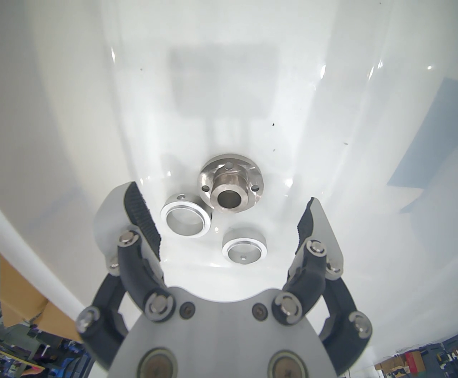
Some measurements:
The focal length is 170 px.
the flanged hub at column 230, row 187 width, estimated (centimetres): 5.4
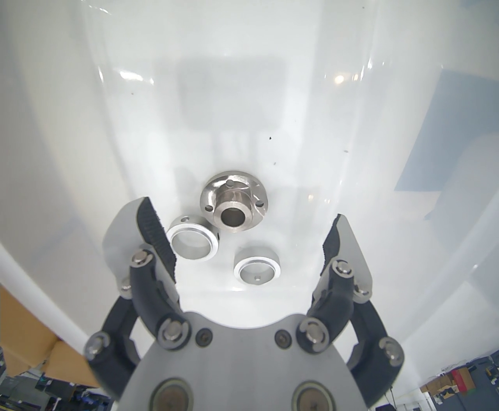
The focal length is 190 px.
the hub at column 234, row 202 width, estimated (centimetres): 5.5
